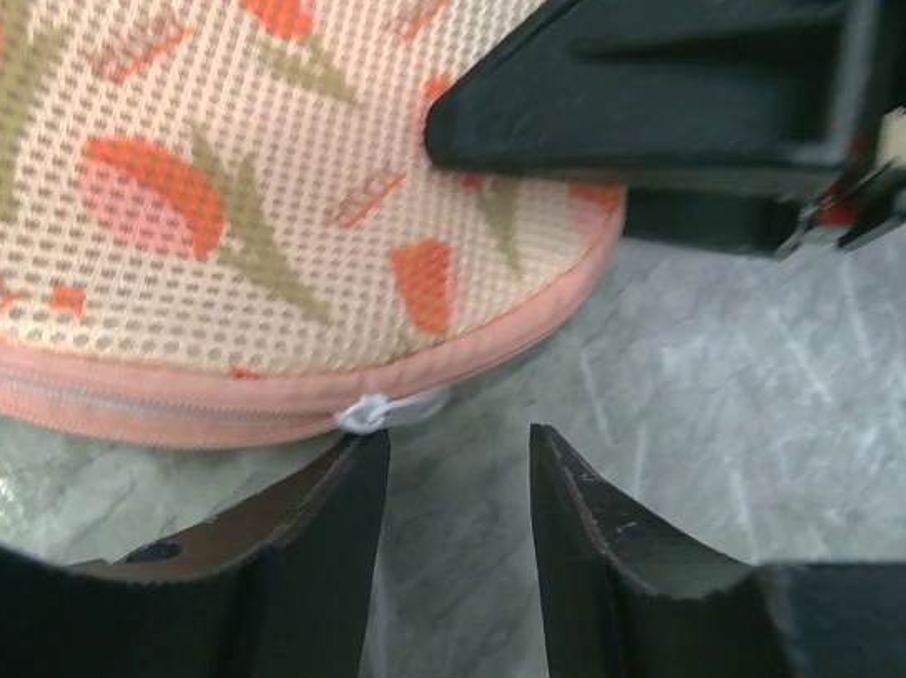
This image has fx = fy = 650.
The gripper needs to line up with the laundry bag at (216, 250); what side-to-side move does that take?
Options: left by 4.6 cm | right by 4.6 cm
left by 4.6 cm
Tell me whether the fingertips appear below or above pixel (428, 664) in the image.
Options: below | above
above
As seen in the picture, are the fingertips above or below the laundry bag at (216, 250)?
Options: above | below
below
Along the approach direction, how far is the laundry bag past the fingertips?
1.4 cm
